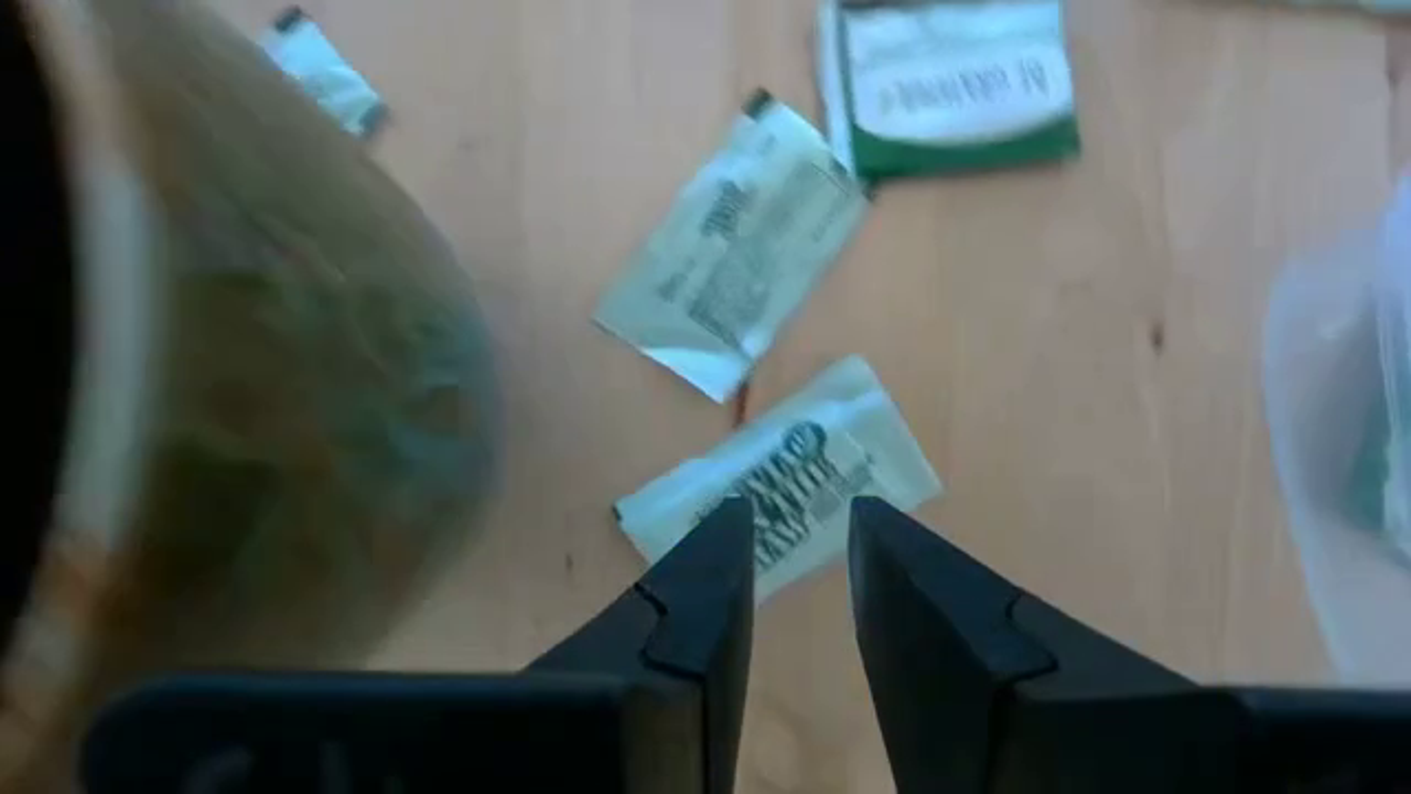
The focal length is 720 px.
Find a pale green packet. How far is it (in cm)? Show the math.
Pixel: (777, 479)
Endpoints: (737, 432), (823, 568)
Span in the image = √((823 − 737)² + (568 − 432)²) = 161 px
Physical span ≈ 3.3 cm
Distance = focal length × physical span / span in the image = 720 × 3.3 / 161 = 14.8 cm
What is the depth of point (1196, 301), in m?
0.150
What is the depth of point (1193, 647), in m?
0.144
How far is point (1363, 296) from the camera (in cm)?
14.7
